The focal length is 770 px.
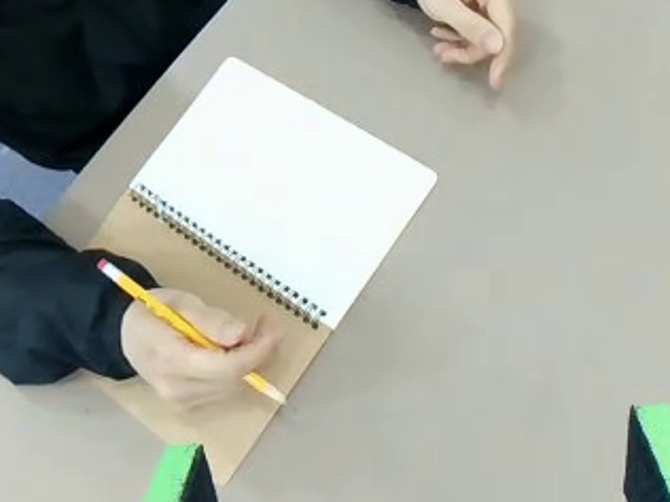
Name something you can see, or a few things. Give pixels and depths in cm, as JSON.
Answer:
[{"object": "yellow pencil", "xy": [185, 325], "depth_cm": 50.4}]

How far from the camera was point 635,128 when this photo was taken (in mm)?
549

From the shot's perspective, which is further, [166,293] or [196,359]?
[166,293]

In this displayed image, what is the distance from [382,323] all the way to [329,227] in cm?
8.3

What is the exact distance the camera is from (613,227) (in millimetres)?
533

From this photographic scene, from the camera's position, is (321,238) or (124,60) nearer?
(321,238)

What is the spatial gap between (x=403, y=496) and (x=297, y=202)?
23.2 cm

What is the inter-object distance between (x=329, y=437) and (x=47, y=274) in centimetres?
23.9

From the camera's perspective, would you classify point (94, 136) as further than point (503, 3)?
Yes

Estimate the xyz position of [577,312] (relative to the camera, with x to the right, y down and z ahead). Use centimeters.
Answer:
(17.1, 4.5, 52.4)

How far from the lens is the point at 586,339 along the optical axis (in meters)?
0.518

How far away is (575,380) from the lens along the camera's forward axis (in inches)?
20.17

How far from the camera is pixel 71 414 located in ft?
1.891

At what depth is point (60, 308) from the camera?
1.757ft

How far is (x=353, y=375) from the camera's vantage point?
1.782 ft

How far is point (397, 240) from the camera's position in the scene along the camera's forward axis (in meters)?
0.562

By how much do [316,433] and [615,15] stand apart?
1.321 ft

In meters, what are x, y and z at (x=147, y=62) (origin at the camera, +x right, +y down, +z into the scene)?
(-0.172, -0.171, 0.672)
